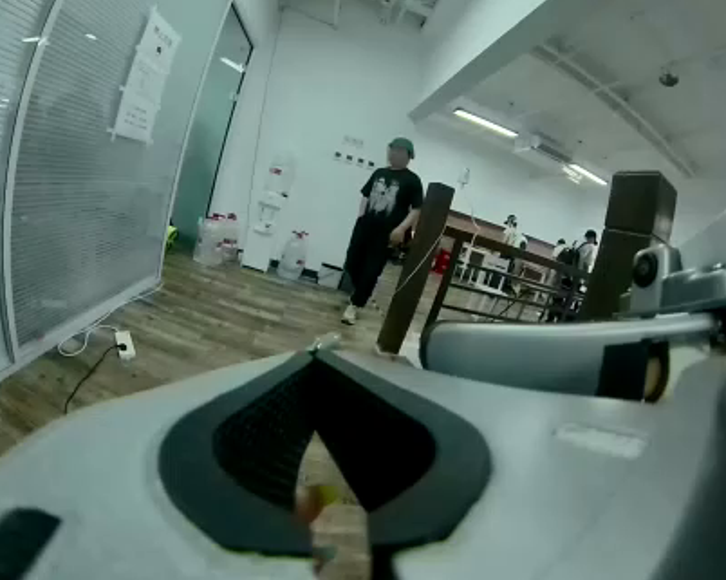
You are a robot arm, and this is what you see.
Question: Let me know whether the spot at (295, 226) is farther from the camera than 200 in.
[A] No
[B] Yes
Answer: A

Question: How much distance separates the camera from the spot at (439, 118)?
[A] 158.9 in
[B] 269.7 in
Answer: A

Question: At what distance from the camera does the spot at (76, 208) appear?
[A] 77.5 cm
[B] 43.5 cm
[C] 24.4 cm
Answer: A

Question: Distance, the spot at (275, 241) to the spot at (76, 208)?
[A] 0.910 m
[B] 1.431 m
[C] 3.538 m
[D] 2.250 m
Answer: D

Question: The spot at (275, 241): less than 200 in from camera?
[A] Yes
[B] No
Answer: A

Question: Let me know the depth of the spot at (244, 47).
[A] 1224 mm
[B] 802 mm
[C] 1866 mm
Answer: C

